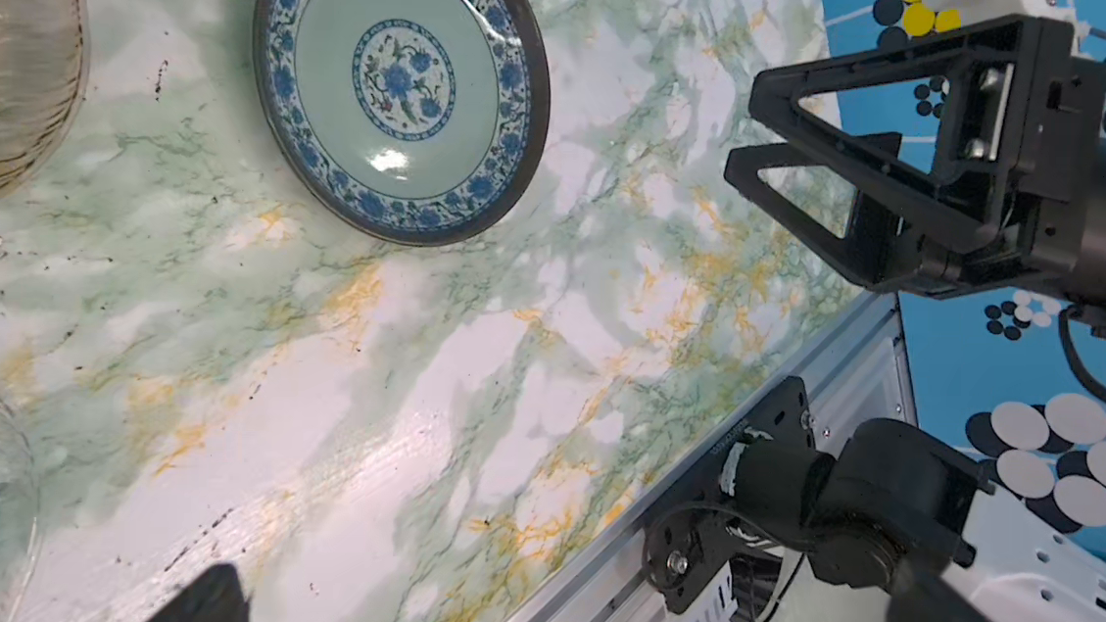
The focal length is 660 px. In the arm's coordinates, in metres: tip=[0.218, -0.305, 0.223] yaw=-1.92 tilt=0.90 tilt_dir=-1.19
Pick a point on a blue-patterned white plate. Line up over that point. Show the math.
Blue-patterned white plate: pixel (401, 64)
Spot straight below the gripper: (171, 406)
Offset right in the picture ≈ 0.091 m
Offset up in the picture ≈ 0.139 m
Picture right, in the arm's axes = (cos(yaw), sin(yaw)) = (cos(-1.92), sin(-1.92)) = (-0.342, -0.940)
Picture up, in the arm's axes = (-sin(yaw), cos(yaw)) = (0.940, -0.342)
Move = offset right * picture right + offset up * picture up = 0.091 * (-0.342, -0.940) + 0.139 * (0.940, -0.342) = (0.100, -0.133) m
Target = tip + move = (0.218, -0.305) + (0.100, -0.133) = (0.318, -0.438) m
Length of the move = sqrt(0.100^2 + (-0.133)^2) = 0.166 m
Already lined up (within 0.02 m)? 0.166 >= 0.02, so no
